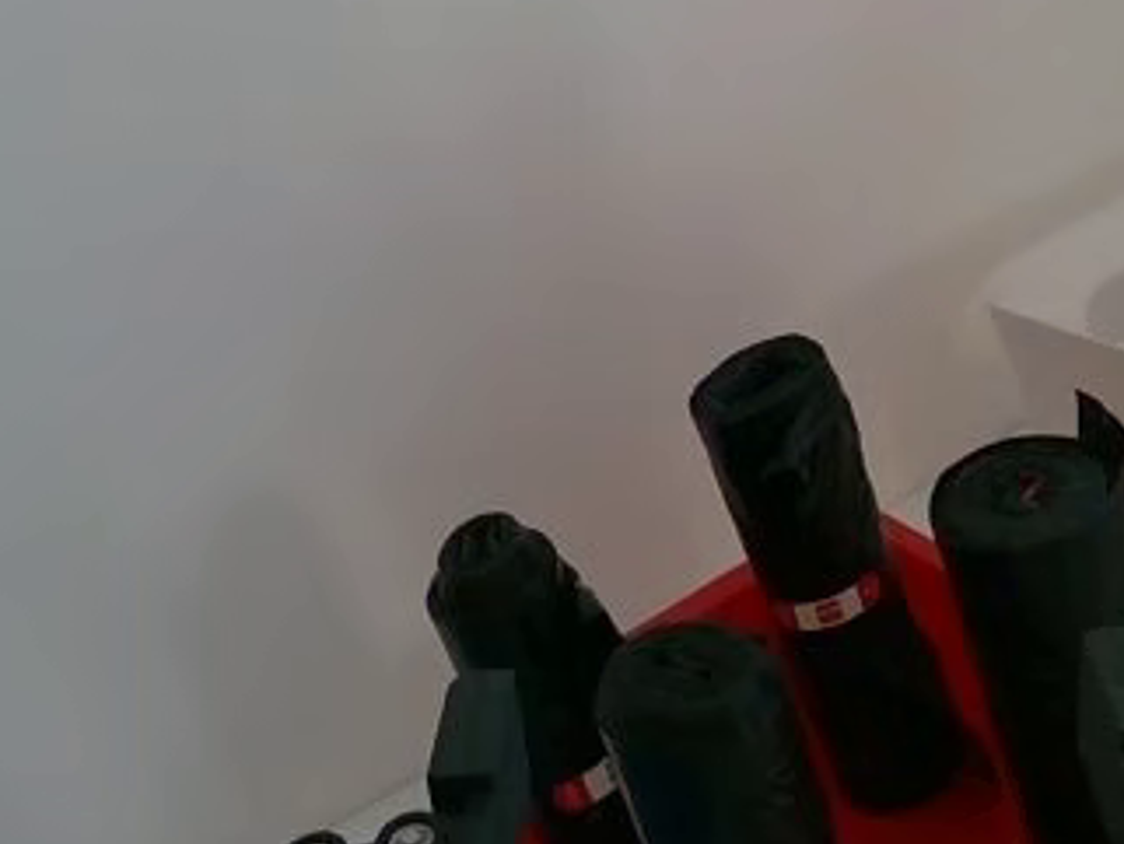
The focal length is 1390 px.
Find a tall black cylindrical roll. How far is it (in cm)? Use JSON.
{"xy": [775, 418], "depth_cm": 38.8}
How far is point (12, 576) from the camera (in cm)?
45.3
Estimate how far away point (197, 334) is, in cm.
46.8
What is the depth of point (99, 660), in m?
0.472
